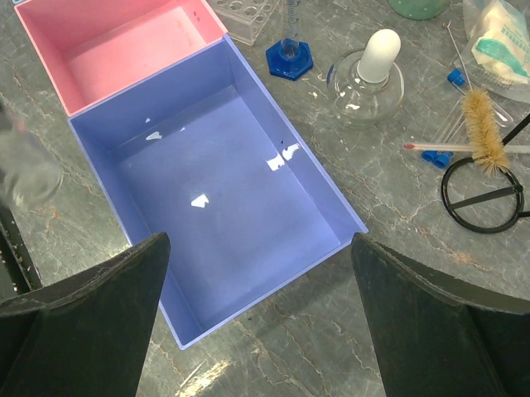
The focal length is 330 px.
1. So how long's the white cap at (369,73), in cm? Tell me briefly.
Along its longest axis, the white cap at (369,73) measures 4.7 cm.
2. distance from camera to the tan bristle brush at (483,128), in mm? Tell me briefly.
The tan bristle brush at (483,128) is at a depth of 316 mm.
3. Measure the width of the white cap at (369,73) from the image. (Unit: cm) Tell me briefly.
The width of the white cap at (369,73) is 2.7 cm.
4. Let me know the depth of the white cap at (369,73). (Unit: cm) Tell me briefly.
The distance between the lens and the white cap at (369,73) is 29.0 cm.
